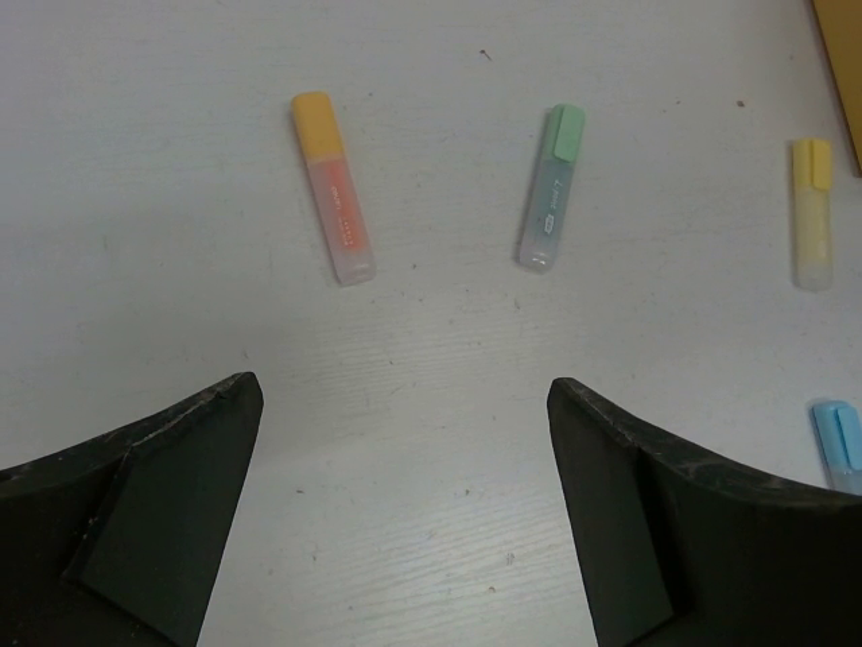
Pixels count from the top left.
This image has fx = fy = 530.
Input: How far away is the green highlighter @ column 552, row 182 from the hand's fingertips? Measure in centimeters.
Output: 23.9
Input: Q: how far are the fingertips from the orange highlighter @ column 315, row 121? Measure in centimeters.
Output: 22.0
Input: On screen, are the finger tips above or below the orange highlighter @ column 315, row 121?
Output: below
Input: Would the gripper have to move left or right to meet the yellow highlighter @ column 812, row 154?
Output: right
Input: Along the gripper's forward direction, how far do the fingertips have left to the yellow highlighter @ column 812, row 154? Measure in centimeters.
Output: 26.6
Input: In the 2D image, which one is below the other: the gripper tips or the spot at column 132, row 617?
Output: the spot at column 132, row 617
